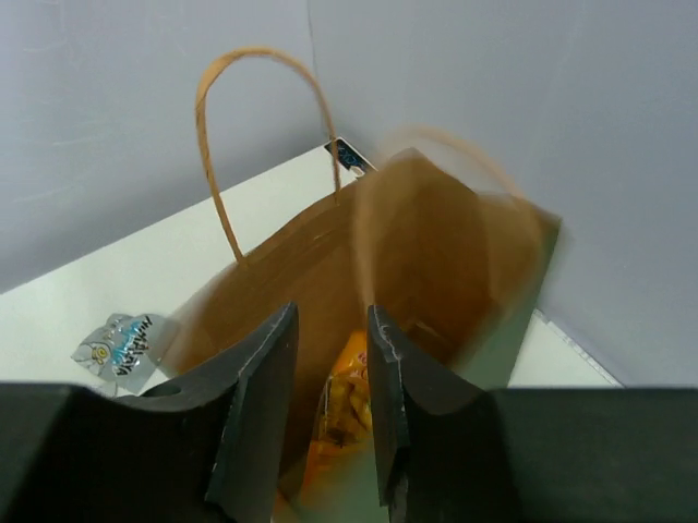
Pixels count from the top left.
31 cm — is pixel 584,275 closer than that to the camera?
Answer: No
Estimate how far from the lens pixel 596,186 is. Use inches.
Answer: Roughly 14.5 in
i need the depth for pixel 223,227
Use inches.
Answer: Roughly 24.3 in
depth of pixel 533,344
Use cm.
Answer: Roughly 48.2 cm
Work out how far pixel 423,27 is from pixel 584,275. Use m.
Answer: Roughly 0.305 m
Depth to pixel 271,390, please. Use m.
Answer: Roughly 0.105 m
